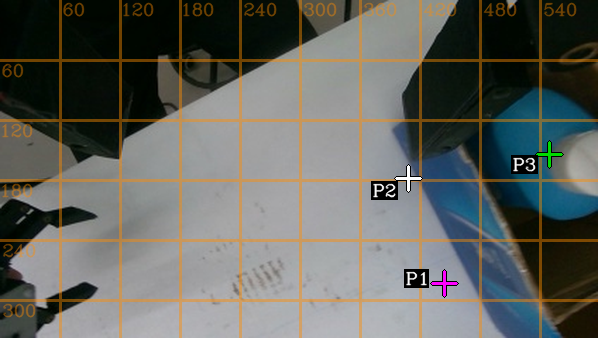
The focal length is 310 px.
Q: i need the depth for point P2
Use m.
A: 0.350m.
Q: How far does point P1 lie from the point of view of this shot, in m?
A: 0.342m.
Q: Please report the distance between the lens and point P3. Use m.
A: 0.168m.
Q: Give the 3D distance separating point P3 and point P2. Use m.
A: 0.184m.
